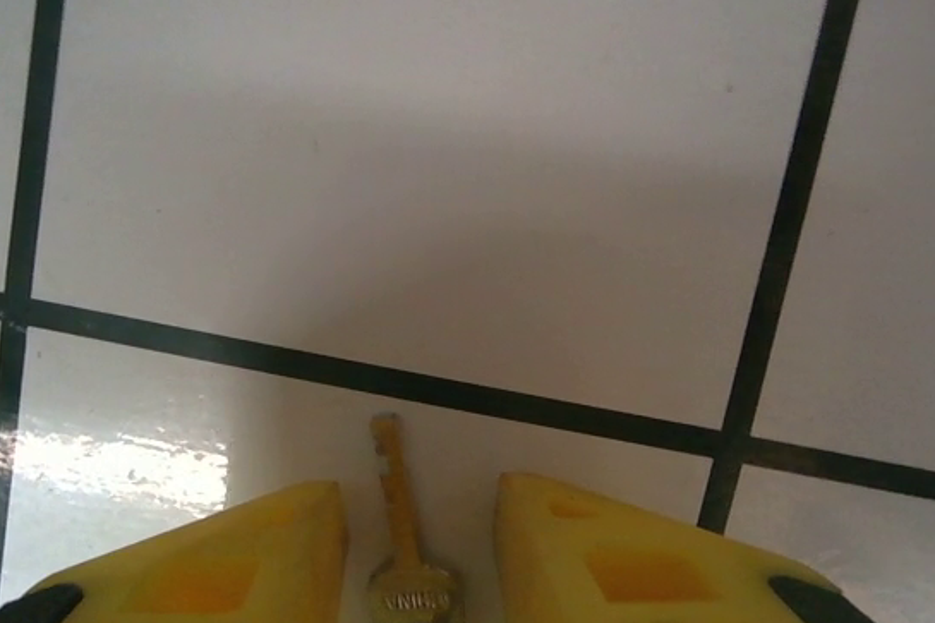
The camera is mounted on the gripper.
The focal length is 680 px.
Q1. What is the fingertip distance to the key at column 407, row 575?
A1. 0.9 centimeters

